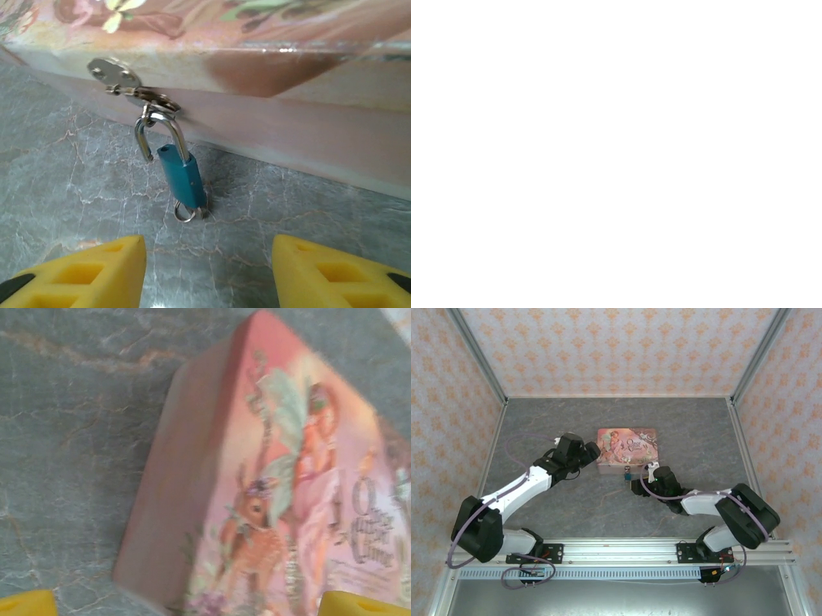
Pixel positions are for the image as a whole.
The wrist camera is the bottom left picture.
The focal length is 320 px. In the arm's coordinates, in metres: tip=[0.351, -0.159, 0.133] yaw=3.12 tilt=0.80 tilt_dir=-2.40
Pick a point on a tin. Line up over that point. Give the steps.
Tin: at (276, 495)
Where the gripper would land: (68, 558)
Error right in the image ~ 0.084 m
Error up in the image ~ 0.035 m
Image right, in the arm's axes = (cos(yaw), sin(yaw)) = (cos(3.12), sin(3.12)) = (-1.000, 0.022)
Image up, in the arm's axes = (-sin(yaw), cos(yaw)) = (-0.022, -1.000)
Move = error right * image right + error up * image up = 0.084 * (-1.000, 0.022) + 0.035 * (-0.022, -1.000) = (-0.085, -0.033) m
Goal = tip + move = (0.351, -0.159) + (-0.085, -0.033) = (0.266, -0.192) m
Distance to move = sqrt((-0.085)**2 + (-0.033)**2) = 0.091 m
Lined up to begin with (within 0.02 m)? 0.091 >= 0.02, so no
